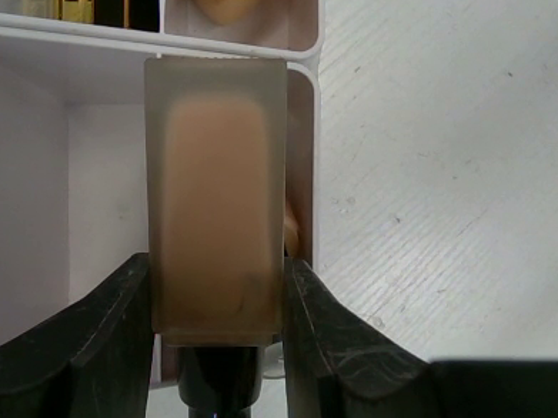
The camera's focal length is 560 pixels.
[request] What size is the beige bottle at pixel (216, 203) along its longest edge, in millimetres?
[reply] 68 mm
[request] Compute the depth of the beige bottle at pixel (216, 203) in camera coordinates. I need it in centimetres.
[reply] 13.1 cm
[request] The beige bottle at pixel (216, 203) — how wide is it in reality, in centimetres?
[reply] 3.2 cm
